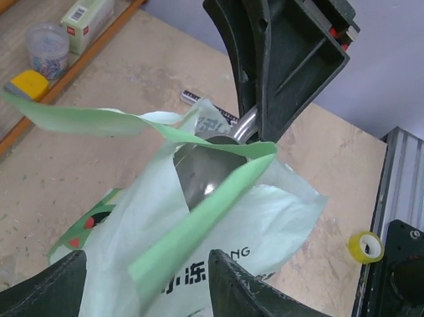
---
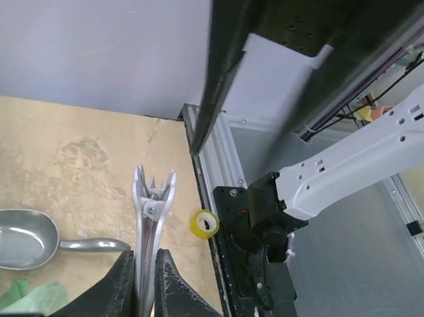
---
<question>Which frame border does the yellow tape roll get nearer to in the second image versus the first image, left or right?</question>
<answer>left</answer>
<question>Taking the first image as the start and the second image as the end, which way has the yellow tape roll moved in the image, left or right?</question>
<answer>left</answer>
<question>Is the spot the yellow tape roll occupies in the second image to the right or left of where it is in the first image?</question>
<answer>left</answer>
